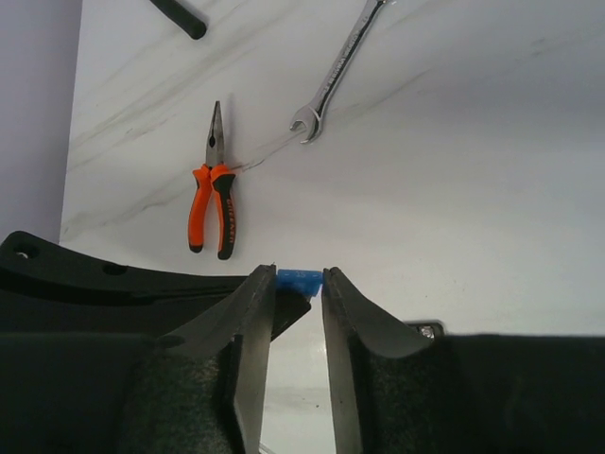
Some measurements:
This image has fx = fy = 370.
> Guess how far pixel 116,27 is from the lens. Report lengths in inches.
19.9in from the camera.
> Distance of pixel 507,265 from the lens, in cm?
That's 25.3cm.
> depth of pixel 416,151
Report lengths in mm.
Its depth is about 284mm.
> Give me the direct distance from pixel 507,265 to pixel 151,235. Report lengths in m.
I get 0.403m.
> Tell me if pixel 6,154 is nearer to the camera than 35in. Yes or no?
Yes
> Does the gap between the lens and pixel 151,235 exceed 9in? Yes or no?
Yes
